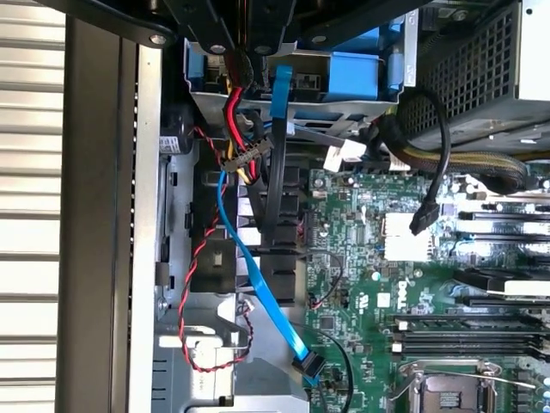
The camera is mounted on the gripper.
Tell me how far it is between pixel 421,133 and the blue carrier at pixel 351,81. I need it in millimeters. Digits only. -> 116
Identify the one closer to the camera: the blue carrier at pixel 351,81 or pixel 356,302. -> blue carrier at pixel 351,81
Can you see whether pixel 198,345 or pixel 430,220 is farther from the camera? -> pixel 430,220
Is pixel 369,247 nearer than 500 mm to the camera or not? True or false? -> true
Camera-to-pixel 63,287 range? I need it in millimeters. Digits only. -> 159
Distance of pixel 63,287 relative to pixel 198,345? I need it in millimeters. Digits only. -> 70
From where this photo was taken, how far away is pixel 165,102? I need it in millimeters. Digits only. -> 173
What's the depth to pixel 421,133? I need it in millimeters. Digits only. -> 266
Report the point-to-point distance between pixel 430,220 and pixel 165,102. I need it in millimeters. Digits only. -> 203
